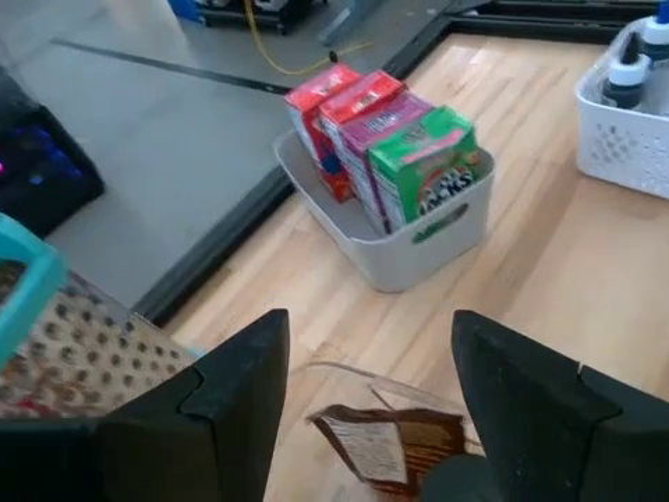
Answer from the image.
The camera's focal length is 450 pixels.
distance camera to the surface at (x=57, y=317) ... 0.260 metres
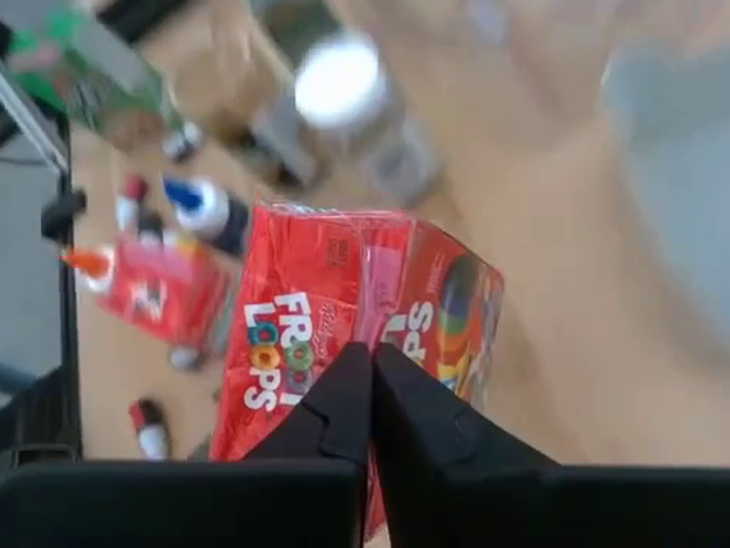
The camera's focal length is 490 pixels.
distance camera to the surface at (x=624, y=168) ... 0.281 metres
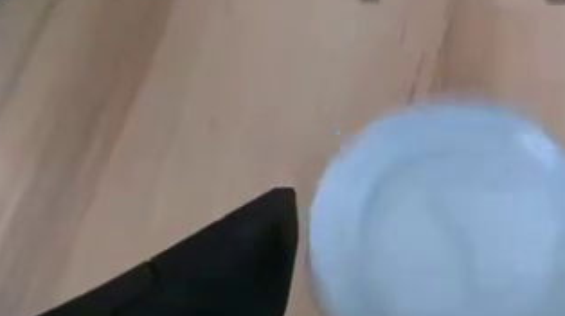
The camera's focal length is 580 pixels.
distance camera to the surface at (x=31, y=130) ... 0.237 metres
